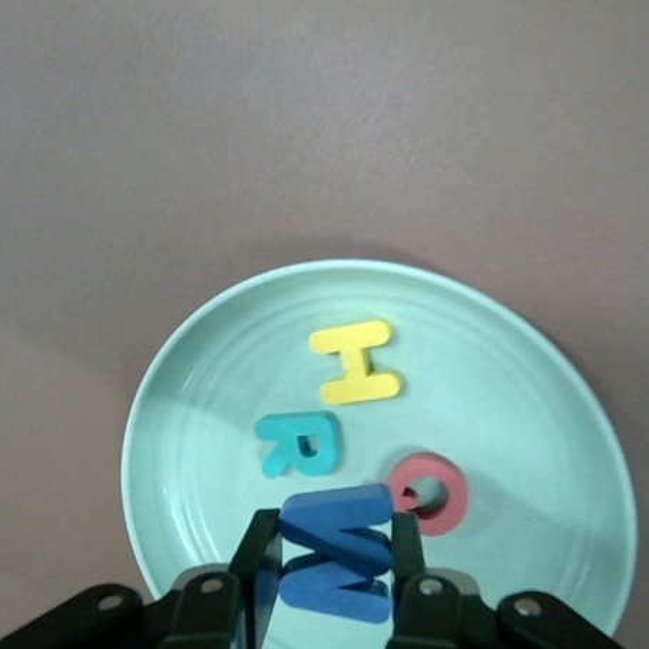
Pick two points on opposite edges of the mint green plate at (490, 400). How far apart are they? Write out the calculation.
True size ≈ 18.5 cm
Edge pixels: (129, 417), (623, 457)
Size in pixels = √((623 - 129)² + (457 - 417)²) = 496 px
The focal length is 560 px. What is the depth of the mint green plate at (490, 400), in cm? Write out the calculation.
Depth = focal length · true size / size in pixels = 560 · 18.5 / 496 = 20.9 cm
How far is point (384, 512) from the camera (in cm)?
14.7
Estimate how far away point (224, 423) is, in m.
0.238
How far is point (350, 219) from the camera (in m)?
0.216
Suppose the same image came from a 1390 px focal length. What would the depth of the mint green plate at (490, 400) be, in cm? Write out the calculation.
Depth = focal length · true size / size in pixels = 1390 · 18.5 / 496 = 51.8 cm
